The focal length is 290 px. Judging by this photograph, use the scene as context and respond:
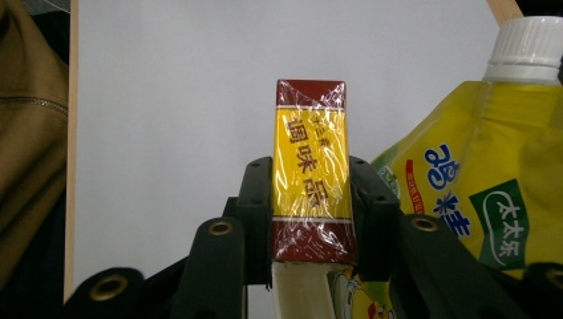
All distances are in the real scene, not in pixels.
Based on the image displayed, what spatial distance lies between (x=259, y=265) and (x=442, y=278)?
43 mm

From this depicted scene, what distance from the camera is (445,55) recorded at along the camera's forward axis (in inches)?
13.90

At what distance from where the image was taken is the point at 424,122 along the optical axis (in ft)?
0.540

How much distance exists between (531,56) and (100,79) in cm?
33.1

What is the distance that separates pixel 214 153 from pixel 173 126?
0.049 meters

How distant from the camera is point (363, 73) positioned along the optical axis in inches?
12.94

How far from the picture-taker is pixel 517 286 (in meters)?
0.061

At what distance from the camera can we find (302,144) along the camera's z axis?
0.097 metres

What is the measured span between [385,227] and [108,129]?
278 millimetres

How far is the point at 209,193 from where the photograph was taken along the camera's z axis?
26.5cm

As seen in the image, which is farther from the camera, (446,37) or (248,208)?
(446,37)

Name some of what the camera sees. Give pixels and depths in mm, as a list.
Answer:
- small yellow-and-maroon wrapped box (312, 168): 94 mm
- yellow spouted pouch (480, 193): 113 mm

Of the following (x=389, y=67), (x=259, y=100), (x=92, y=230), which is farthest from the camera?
(x=389, y=67)

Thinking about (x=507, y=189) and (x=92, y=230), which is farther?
(x=92, y=230)

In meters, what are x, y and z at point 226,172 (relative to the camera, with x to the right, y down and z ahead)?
(-0.052, 0.012, 0.273)

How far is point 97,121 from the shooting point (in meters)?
0.274

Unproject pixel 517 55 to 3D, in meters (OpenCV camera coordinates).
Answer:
(0.082, -0.036, 0.100)

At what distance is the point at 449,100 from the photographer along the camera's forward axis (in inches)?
5.76
